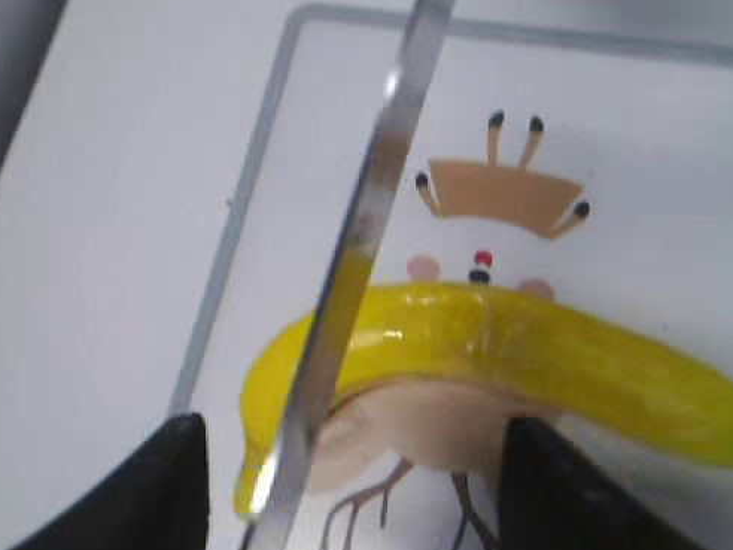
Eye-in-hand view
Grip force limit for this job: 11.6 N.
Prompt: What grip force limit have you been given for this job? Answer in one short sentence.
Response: The grip force limit is 11.6 N.

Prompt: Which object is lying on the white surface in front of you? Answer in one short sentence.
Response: A yellow banana is lying on the white surface.

Prompt: The banana at (574, 364) is how far from the camera? [mm] Format: JSON
Response: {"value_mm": 243}

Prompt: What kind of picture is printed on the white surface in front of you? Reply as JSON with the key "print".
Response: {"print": "cartoon animal"}

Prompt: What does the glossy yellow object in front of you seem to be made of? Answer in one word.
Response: Plastic

